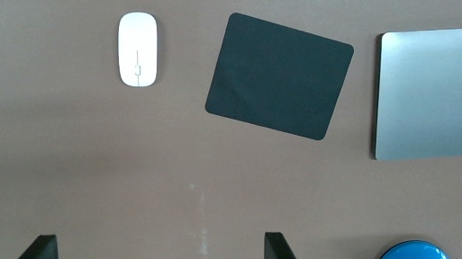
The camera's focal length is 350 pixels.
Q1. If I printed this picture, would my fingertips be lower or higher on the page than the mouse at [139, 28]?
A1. Lower.

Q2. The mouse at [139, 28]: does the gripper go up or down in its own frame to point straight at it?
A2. Up.

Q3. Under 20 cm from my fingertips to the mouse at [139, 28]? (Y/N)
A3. N.

